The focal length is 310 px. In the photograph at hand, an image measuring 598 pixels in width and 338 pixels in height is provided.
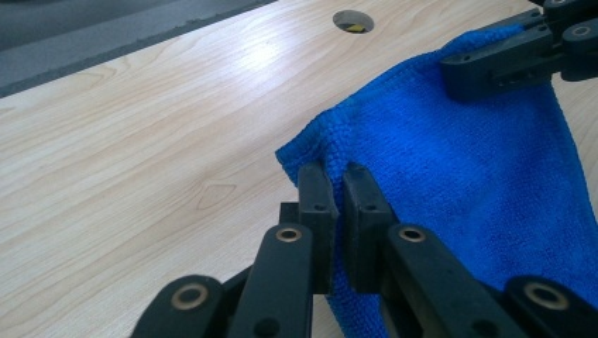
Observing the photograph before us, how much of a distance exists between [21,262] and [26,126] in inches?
4.59

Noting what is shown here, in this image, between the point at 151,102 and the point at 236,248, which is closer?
the point at 236,248

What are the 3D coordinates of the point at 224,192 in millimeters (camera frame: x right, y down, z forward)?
(-53, 17, 219)

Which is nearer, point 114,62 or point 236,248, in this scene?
point 236,248

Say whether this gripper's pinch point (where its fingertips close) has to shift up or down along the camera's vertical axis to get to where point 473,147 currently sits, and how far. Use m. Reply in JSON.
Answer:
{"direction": "up", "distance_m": 0.018}

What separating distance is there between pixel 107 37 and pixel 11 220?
1326mm

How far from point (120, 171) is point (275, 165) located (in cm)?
11.3

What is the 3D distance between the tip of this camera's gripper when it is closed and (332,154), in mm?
19

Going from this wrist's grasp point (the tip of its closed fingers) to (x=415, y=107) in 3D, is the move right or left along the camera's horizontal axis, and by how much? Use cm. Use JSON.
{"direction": "right", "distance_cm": 4.5}

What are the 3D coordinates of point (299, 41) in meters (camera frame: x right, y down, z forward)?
(0.000, -0.137, 0.328)

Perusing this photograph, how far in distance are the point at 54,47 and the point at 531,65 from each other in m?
1.542

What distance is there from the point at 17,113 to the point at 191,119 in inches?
5.40

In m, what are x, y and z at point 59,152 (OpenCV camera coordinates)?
(-0.180, -0.012, 0.227)

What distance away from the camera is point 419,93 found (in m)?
0.145

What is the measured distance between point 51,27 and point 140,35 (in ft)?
1.162

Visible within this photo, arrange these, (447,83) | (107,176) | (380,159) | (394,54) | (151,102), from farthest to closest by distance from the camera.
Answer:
(394,54) → (151,102) → (107,176) → (447,83) → (380,159)

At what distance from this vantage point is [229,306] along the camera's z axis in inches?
2.40

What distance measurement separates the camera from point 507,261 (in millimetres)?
146

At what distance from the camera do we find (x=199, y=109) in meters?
0.263

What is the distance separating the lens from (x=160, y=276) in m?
0.184

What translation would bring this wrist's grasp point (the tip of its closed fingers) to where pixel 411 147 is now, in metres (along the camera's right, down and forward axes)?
(0.038, -0.017, 0.016)

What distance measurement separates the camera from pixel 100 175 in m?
0.220

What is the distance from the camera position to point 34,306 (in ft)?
0.559

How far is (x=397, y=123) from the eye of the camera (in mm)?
133

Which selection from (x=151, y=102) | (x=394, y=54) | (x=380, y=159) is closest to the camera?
(x=380, y=159)

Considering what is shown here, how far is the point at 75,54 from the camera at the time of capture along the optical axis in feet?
3.821

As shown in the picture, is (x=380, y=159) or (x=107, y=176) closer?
(x=380, y=159)
